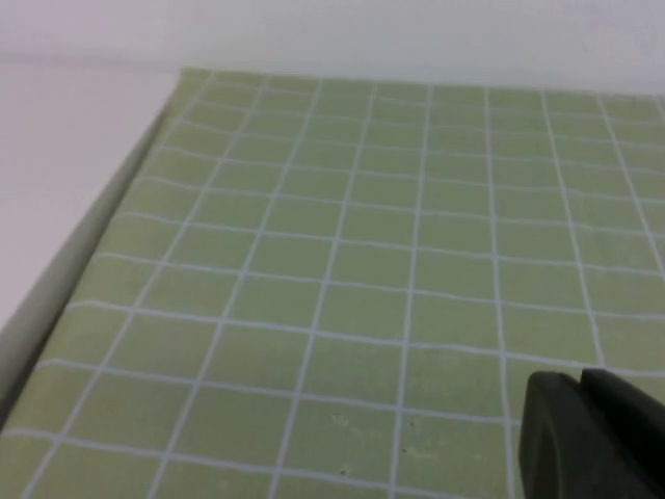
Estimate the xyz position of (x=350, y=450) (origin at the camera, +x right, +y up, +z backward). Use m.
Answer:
(0.010, -0.087, -0.285)

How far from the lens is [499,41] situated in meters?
0.55

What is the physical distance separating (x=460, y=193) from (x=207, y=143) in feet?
0.66

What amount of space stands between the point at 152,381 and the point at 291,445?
0.08 meters

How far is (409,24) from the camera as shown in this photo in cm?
55.1

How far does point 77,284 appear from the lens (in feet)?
1.23

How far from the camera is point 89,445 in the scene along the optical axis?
0.942ft

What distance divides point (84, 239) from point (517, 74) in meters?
0.40

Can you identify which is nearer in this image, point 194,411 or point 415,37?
point 194,411

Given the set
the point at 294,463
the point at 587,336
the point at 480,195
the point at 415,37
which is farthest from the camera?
the point at 415,37

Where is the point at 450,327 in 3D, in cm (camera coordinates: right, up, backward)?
(6.6, -3.8, -34.2)

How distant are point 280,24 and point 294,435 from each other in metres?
0.40

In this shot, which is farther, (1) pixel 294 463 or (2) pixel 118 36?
(2) pixel 118 36

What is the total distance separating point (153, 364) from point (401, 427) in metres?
0.13

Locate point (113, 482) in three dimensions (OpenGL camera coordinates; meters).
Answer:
(-0.093, -0.097, -0.273)

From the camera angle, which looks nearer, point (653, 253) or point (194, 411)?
point (194, 411)

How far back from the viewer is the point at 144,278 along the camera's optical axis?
37.4 centimetres

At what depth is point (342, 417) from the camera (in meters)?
0.30

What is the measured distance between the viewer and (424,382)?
1.031ft

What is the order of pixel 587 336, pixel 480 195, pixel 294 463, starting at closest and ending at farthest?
pixel 294 463, pixel 587 336, pixel 480 195

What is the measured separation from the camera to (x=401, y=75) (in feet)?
1.90

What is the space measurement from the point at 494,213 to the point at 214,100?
0.881 feet

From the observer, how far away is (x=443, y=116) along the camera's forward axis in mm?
527
